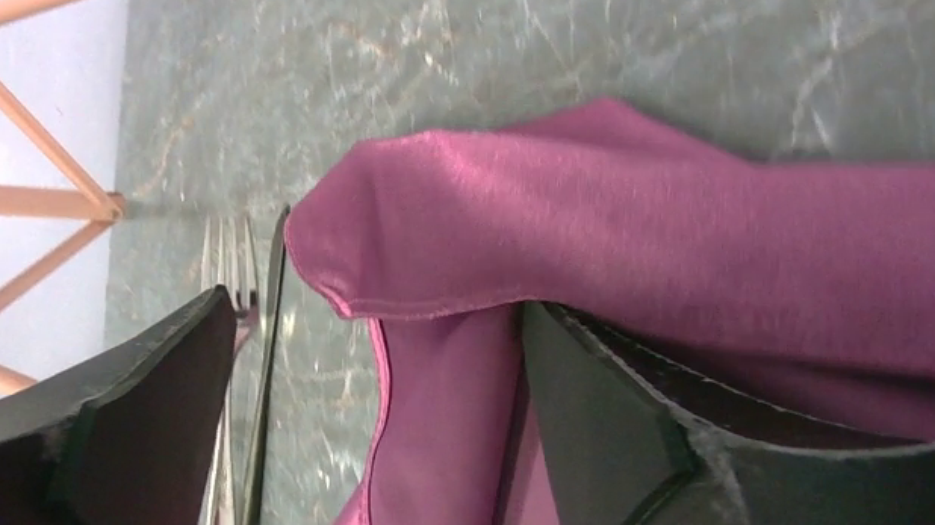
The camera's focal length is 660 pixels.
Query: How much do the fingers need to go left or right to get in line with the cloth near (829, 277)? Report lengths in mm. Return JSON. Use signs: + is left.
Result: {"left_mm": -71}
